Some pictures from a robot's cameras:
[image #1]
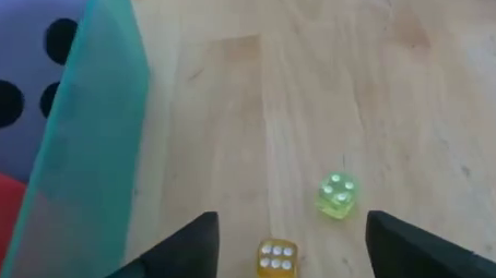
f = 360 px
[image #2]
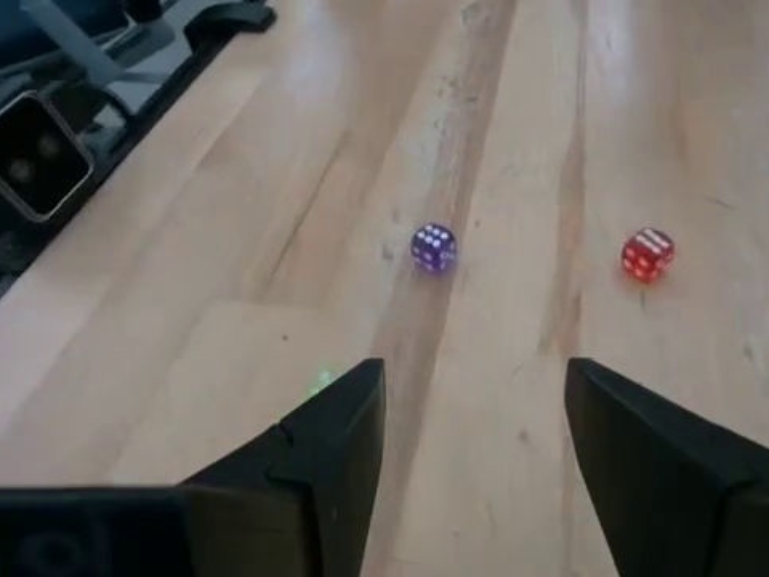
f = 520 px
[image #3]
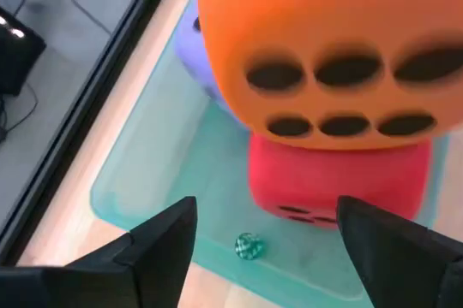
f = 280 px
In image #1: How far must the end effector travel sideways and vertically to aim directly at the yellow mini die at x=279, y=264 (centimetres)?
Correction is 0.3 cm left and 1.9 cm down.
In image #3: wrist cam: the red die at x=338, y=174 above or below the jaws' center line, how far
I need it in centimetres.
0.9 cm up in the tool frame.
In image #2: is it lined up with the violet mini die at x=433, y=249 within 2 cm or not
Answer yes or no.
Yes.
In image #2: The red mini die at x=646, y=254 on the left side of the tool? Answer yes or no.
No.
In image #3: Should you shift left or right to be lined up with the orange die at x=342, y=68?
Should be right.
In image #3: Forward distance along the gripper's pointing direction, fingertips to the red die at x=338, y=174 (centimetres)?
Approximately 1.0 cm.
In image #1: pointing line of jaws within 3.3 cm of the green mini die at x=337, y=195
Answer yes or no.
Yes.
